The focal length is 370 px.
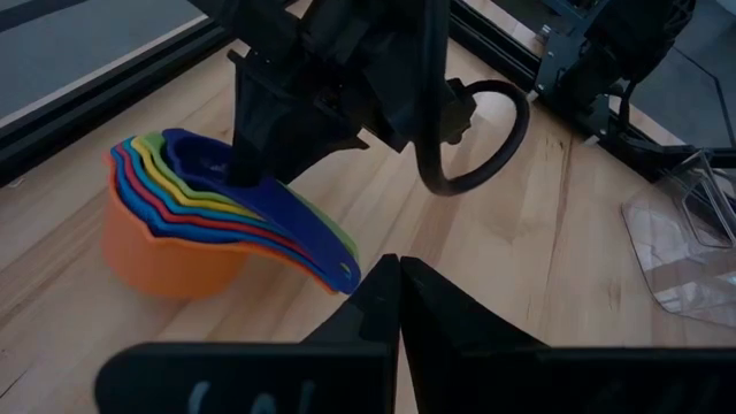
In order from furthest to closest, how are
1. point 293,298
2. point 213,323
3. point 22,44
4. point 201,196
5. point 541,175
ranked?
point 22,44, point 541,175, point 293,298, point 213,323, point 201,196

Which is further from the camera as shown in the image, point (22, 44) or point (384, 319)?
point (22, 44)

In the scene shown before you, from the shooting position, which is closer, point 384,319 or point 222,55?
point 384,319

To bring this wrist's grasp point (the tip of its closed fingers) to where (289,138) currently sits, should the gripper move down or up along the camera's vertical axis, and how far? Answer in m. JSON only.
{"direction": "up", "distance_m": 0.060}

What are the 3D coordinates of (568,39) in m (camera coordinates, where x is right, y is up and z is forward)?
(0.334, 0.288, 0.622)

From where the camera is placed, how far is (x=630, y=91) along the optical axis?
1.630 feet

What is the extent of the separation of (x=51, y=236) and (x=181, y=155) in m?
0.10

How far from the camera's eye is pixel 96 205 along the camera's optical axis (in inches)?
9.56

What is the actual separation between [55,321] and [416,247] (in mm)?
250

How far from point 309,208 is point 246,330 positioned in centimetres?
9.1

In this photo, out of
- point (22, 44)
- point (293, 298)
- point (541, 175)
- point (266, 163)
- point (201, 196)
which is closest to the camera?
point (201, 196)

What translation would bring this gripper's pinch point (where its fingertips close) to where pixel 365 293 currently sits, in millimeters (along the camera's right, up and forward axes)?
(-11, 2, -32)

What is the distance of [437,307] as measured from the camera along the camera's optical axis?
72mm

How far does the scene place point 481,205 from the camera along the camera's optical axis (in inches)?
15.10

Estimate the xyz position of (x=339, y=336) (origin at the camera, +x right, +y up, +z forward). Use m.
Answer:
(-0.005, -0.020, 0.060)

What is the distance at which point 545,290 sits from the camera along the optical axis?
0.36m

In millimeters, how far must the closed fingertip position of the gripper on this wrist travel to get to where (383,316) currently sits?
43

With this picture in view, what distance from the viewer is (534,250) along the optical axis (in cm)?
38.1

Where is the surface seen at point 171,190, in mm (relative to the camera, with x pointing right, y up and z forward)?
(-100, 10, 186)

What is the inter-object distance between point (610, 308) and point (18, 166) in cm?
50.9

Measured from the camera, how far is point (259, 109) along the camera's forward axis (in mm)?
200

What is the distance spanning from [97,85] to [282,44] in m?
0.20

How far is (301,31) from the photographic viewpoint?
175 mm

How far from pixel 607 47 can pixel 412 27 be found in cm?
40.6

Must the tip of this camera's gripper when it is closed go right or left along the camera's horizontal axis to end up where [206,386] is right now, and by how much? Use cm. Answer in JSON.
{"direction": "left", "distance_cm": 2.5}

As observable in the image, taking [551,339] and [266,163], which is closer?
[266,163]

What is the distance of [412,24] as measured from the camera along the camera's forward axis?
0.609 feet
